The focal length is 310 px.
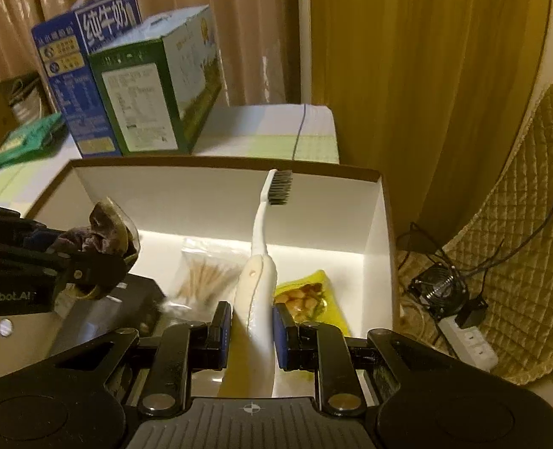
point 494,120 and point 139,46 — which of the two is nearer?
point 139,46

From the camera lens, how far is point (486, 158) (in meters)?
0.631

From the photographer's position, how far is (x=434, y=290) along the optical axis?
2.062ft

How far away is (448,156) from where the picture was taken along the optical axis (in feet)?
2.101

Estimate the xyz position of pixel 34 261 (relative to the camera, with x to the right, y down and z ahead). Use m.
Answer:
(-0.105, 0.016, 0.109)

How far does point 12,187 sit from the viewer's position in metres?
0.478

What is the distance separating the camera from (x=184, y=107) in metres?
0.450

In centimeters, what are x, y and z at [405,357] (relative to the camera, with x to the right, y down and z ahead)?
(3.6, 3.5, 7.6)

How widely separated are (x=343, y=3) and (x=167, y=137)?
0.370 meters

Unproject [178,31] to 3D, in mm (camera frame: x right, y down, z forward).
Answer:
(-137, -286, 391)

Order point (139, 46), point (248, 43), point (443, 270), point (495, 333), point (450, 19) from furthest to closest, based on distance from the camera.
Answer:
point (248, 43) → point (443, 270) → point (495, 333) → point (450, 19) → point (139, 46)

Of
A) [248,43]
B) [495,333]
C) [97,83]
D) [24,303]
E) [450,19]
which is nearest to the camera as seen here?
[24,303]

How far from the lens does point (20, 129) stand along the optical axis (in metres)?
0.559

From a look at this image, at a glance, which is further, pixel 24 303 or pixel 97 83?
pixel 97 83

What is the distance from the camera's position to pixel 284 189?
0.631ft

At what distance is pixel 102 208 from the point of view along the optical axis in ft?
0.574

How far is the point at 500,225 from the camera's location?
21.83 inches

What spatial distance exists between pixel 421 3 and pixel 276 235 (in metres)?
0.475

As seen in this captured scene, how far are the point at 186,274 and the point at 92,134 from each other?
1.088 feet

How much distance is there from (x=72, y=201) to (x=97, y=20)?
0.294m

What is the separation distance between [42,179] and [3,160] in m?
0.183

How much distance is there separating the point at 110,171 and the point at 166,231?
0.332 feet

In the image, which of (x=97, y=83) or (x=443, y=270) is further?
(x=443, y=270)
